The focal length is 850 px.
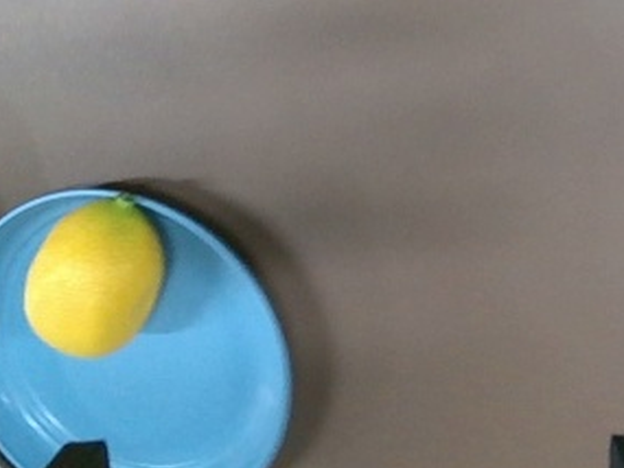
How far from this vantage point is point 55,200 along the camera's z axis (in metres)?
0.480

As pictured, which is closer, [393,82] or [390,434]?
[393,82]

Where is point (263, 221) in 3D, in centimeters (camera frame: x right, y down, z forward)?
(-2.5, -0.7, 46.9)

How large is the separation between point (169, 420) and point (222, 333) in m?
0.067

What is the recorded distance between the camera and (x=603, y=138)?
0.397m

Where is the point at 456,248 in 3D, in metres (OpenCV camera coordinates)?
(0.076, 0.007, 0.440)

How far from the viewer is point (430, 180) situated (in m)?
0.432

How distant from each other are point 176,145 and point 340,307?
12.6cm

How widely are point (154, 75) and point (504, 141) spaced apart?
190 mm

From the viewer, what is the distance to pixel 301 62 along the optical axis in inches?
17.04

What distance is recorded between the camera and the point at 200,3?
1.443 feet

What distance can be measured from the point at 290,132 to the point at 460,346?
0.480 ft

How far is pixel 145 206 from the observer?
0.469 m

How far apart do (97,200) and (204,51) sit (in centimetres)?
9.6

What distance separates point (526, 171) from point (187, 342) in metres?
0.212

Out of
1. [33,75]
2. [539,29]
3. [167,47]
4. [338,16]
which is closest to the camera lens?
[539,29]

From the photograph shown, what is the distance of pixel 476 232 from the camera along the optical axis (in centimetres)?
43.4

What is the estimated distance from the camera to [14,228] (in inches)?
19.30

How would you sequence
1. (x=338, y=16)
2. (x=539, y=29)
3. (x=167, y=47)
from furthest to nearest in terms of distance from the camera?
(x=167, y=47), (x=338, y=16), (x=539, y=29)

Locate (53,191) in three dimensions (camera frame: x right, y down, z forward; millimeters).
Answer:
(-146, -26, 504)

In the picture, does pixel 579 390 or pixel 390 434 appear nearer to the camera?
pixel 579 390

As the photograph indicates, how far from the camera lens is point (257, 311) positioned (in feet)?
1.544

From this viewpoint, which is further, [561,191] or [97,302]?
[97,302]
